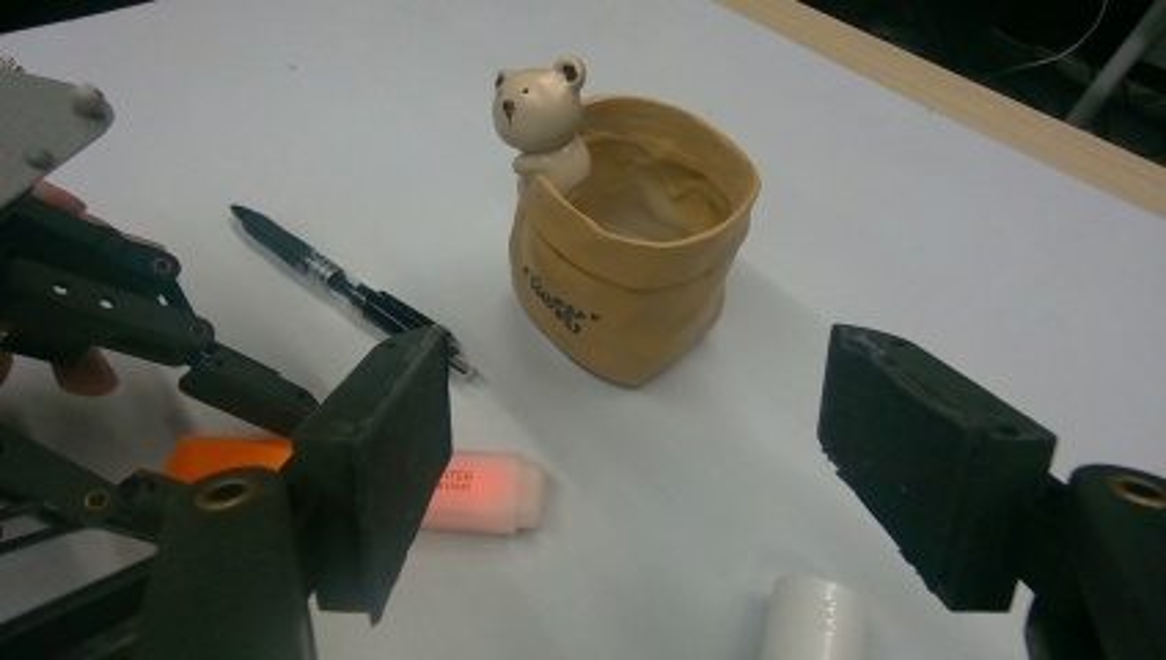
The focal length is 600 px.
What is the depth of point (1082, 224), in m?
0.295
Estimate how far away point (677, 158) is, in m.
0.216
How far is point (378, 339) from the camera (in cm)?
23.8
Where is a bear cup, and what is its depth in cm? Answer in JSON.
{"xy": [625, 248], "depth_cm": 17.0}
